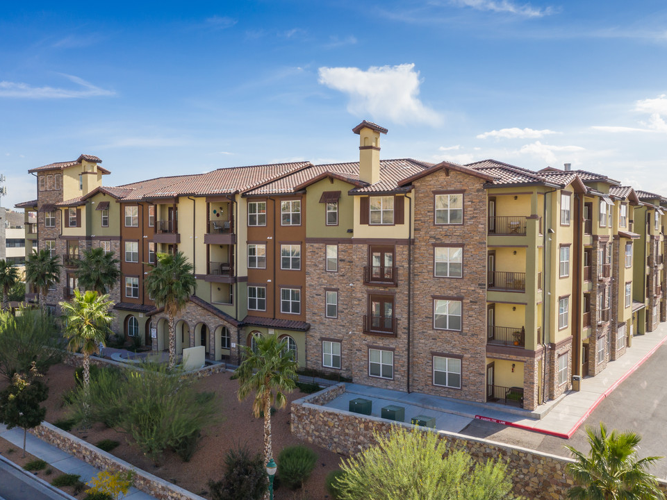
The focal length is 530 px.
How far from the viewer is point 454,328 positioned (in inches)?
1198

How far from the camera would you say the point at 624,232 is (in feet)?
130

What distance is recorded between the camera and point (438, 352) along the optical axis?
30.9 m

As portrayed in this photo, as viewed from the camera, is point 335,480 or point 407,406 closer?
point 335,480

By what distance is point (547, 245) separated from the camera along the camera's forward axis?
29430 millimetres

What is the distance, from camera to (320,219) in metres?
36.1

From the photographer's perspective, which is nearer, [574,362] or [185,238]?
[574,362]

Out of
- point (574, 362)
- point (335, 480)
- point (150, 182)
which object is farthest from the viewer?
point (150, 182)

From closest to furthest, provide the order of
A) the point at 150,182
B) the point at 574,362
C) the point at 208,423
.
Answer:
the point at 208,423 < the point at 574,362 < the point at 150,182

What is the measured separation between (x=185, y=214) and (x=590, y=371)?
31.9 m

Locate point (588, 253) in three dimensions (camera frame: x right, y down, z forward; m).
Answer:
(16.83, 0.25, 34.77)

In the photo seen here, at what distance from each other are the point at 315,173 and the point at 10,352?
83.1 ft

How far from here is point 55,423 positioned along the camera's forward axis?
32.7 meters

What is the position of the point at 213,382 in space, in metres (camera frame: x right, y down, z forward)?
(-8.12, 8.97, 35.85)

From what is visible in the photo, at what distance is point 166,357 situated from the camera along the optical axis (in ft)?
134

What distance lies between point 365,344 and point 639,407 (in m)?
16.0

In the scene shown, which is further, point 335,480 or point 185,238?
point 185,238

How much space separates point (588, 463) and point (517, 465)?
676 cm

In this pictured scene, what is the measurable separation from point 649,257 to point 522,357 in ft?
95.6

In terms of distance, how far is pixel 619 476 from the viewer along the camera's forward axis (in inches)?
613

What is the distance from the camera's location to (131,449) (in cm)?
2925

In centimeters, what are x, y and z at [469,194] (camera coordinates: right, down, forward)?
(760, -309, 2954)

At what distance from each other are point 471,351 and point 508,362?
7.48ft
